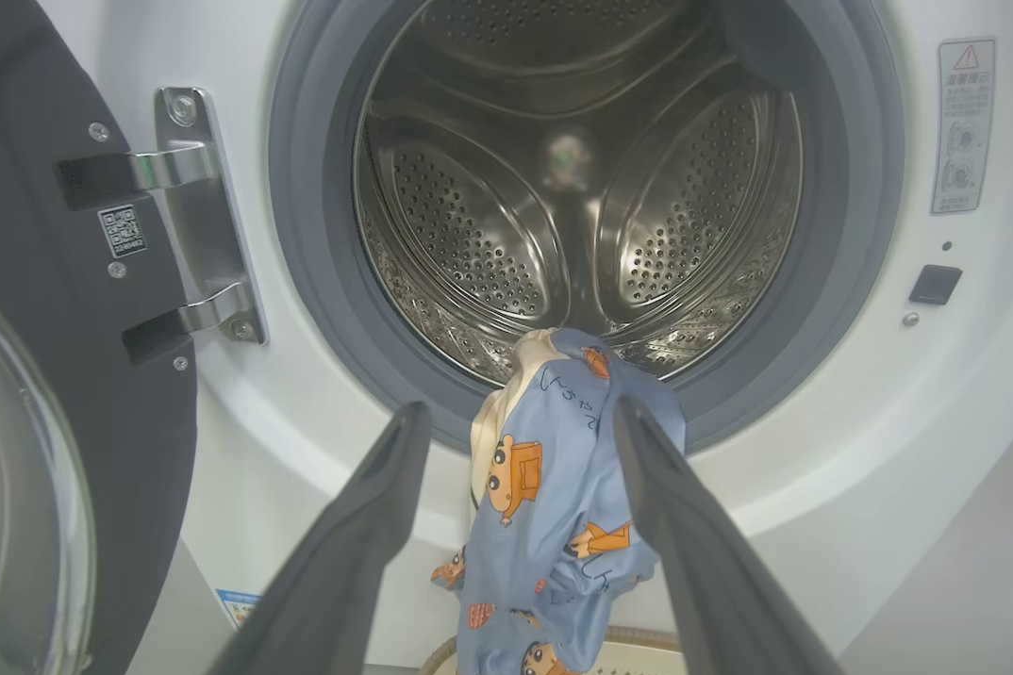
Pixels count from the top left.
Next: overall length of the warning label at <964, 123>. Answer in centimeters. 8.3 centimeters
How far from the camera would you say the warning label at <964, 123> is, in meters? 0.218 meters
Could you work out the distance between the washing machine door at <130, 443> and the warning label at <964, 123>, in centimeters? 44.3 centimeters
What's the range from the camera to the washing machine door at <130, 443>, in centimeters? 22.5 centimeters
